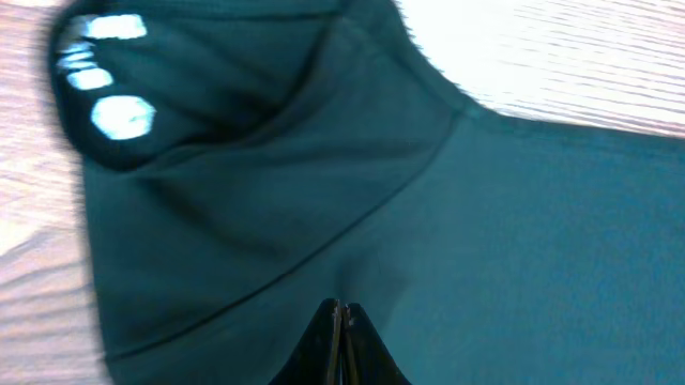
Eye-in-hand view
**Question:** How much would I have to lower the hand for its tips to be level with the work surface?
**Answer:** 7.1 cm

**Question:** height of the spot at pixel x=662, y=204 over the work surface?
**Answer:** 0.0 cm

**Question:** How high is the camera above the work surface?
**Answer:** 15.7 cm

